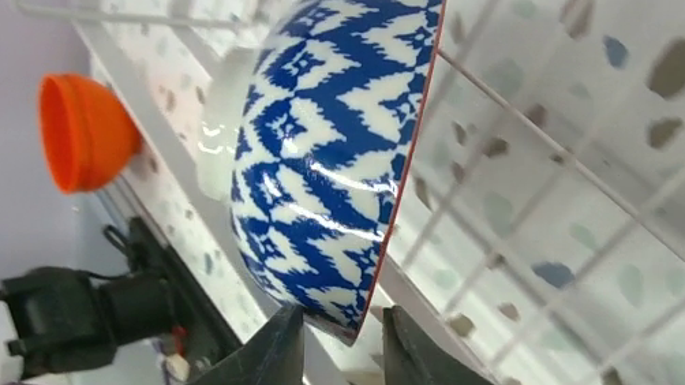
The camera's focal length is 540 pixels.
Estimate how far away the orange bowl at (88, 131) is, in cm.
48.8
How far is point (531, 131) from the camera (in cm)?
22.0
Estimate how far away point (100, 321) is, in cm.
45.6
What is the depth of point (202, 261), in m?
0.48
